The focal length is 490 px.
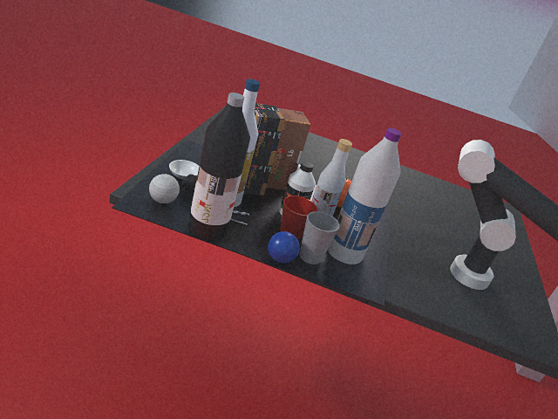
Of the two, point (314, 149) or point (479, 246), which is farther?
point (314, 149)

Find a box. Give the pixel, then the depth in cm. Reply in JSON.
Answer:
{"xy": [264, 147], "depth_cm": 118.3}

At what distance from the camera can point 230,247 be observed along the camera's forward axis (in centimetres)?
105.0

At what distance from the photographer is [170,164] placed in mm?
1230

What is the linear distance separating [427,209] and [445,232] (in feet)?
0.358

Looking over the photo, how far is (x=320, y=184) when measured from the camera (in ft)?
3.704

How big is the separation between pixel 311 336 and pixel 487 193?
105.3 centimetres

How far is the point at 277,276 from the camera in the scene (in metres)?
2.167

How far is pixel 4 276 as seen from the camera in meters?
1.778

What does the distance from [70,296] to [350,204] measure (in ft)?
3.963

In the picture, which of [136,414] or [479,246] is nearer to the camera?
[479,246]

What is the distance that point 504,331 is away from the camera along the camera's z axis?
1.053 meters

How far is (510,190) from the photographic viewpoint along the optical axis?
1.014 meters

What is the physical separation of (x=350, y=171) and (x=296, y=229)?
47.4 cm

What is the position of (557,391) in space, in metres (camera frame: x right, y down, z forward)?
(1.137, 0.742, 2.009)

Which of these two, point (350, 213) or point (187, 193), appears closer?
point (350, 213)

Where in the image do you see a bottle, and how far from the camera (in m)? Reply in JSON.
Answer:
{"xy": [332, 180], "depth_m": 1.109}

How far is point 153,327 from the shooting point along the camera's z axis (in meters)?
1.755

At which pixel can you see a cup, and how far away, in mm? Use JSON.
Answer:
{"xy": [316, 236], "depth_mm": 1026}

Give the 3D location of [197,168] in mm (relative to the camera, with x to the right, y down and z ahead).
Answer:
(-208, -104, 1257)
